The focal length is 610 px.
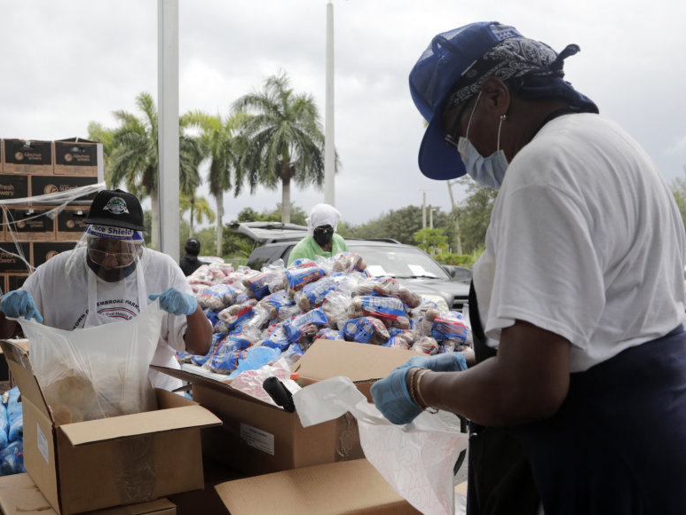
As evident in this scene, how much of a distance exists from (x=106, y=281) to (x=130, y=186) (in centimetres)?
3213

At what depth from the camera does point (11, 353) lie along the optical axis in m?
2.03

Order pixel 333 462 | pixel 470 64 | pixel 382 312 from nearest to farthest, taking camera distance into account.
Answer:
pixel 470 64 → pixel 333 462 → pixel 382 312

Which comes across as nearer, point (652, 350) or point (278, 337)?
point (652, 350)

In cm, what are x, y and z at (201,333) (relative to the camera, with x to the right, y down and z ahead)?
(-70, 37, 295)

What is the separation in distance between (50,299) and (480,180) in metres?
2.17

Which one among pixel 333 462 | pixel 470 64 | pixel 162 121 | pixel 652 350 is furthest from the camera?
pixel 162 121

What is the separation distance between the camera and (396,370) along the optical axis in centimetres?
142

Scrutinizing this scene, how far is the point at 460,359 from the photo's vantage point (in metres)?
1.60

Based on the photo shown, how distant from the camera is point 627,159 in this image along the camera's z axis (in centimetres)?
115

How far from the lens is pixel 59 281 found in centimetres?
284

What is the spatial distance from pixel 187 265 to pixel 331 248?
328cm

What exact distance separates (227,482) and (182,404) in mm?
371

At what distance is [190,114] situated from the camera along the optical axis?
113 feet

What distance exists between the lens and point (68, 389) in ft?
6.44

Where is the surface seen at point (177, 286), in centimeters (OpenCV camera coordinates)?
(-83, 14, 300)

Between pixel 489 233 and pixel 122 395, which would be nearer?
pixel 489 233

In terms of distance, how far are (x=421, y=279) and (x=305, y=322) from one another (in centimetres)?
250

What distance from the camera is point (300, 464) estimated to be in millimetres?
1933

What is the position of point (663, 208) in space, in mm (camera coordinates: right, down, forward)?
(607, -93, 1186)

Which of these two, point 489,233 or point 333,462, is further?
point 333,462

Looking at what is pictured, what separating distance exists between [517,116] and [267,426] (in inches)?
49.3

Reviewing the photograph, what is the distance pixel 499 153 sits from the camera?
1.39m
